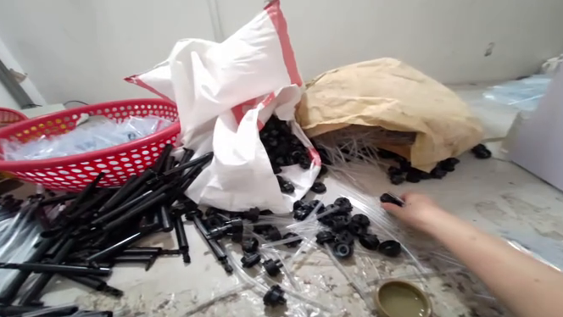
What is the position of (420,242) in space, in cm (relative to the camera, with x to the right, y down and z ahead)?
(21.0, 16.7, 41.9)

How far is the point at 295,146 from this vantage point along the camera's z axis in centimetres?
60.8

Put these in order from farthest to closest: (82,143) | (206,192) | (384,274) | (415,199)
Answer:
(82,143)
(206,192)
(415,199)
(384,274)

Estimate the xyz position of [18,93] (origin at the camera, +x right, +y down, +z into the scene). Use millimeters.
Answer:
(-939, -308, 925)

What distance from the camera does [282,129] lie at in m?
0.633

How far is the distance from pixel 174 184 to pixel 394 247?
1.278 feet

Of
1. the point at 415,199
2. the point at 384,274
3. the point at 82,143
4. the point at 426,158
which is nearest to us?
the point at 384,274

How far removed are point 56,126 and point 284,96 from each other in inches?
24.50

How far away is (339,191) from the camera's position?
0.549 metres

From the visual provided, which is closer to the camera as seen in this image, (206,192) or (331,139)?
(206,192)

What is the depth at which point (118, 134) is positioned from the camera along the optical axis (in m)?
0.666

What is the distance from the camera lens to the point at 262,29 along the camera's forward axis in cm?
49.1

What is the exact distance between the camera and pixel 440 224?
345 millimetres

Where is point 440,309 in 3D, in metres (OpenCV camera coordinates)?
(0.189, 0.237, 0.333)

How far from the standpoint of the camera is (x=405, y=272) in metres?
0.381

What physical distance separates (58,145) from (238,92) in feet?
1.483

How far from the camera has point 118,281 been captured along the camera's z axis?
0.378m

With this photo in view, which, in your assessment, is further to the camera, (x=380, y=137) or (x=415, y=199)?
(x=380, y=137)

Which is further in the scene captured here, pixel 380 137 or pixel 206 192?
pixel 380 137

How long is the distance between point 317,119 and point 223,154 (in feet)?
0.889

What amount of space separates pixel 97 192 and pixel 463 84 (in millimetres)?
1626

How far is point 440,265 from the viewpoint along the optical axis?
1.269ft

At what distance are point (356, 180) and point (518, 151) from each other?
381 mm
